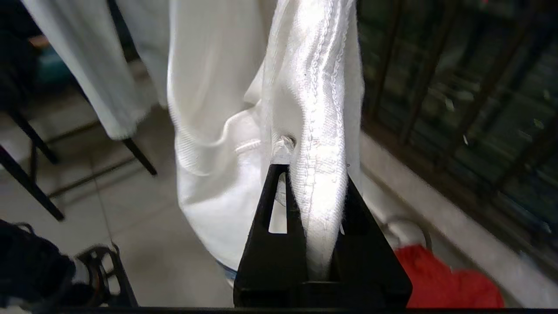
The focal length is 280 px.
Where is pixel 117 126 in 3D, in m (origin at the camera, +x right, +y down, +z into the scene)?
(-0.489, -0.093, 0.840)

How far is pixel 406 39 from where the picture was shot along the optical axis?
0.674 m

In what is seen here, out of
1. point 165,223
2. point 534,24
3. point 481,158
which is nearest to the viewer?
point 534,24

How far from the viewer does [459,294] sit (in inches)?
18.72

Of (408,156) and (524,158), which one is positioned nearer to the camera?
(524,158)

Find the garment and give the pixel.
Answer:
(209,109)

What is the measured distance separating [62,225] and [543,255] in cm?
145.2

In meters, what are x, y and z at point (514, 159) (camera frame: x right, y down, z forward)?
(0.491, 0.004, 0.585)

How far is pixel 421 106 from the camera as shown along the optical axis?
72.8 cm

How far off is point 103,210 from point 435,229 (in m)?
1.140

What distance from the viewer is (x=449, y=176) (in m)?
0.708

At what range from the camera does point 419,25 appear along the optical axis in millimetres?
627

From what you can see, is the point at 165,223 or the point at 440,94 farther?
the point at 165,223

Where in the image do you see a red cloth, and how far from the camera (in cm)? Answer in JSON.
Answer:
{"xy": [440, 278], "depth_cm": 50.3}

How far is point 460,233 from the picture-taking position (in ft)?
2.142

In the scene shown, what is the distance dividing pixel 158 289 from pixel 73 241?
0.415m

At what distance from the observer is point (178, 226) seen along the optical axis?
101.7 cm

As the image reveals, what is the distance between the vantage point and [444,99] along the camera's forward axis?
0.665 m

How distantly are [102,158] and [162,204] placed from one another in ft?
1.405
